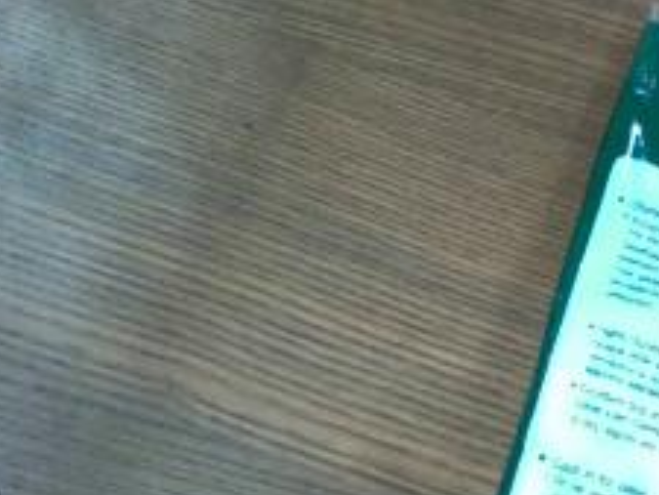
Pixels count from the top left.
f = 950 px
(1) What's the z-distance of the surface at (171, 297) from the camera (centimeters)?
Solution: 25.1
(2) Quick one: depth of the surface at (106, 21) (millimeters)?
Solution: 261
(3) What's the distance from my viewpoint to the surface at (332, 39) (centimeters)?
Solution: 25.8
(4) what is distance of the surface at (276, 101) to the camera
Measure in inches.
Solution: 10.1
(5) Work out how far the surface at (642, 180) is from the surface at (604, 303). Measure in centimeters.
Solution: 3.5
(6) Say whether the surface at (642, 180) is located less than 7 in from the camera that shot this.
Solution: No
